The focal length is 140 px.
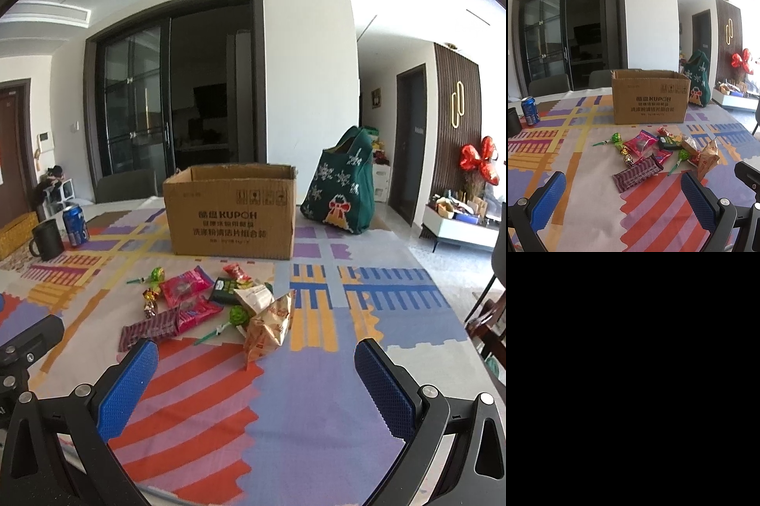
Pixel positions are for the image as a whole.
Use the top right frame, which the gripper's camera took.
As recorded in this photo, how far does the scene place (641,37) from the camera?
131.3cm

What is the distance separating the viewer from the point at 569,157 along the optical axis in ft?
1.02

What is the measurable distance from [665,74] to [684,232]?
0.49 metres

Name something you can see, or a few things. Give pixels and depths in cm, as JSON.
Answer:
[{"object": "black mug", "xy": [509, 122], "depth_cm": 36.2}, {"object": "dark green packet", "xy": [668, 142], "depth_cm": 33.8}, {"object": "blue soda can", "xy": [530, 111], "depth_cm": 42.0}, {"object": "green gift bag", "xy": [699, 85], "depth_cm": 53.4}, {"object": "purple striped bar", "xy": [637, 175], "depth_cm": 25.3}, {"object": "open cardboard box", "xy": [650, 100], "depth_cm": 40.0}]

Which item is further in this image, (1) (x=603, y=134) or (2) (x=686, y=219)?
(1) (x=603, y=134)

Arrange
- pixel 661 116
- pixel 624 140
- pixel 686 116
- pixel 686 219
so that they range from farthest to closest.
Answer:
pixel 686 116 > pixel 661 116 > pixel 624 140 > pixel 686 219

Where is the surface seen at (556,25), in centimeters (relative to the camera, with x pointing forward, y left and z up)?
(121.7, 93.4, 128.7)

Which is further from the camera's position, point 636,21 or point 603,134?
point 636,21

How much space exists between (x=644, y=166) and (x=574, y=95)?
0.68 metres

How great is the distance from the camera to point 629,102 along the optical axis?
1.319ft

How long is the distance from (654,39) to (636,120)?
1.32 metres

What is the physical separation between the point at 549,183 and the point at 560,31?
1889 mm

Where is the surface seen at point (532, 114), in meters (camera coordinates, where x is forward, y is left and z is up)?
(0.429, 0.387, 0.048)

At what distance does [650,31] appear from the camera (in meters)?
1.28

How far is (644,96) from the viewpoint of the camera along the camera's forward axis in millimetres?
394

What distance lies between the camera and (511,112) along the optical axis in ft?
1.19

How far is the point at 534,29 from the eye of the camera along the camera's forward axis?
1.17 metres

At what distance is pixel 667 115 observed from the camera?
0.43 m
